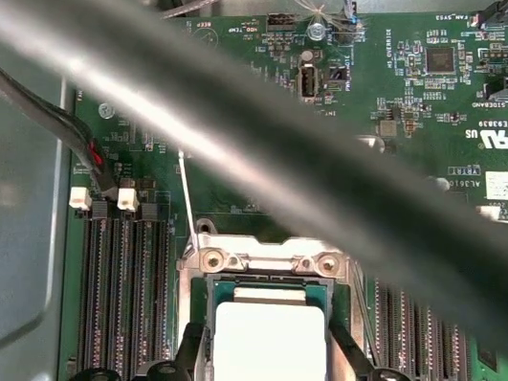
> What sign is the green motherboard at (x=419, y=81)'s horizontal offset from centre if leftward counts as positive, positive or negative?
Negative
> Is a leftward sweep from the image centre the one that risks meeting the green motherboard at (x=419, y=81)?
No
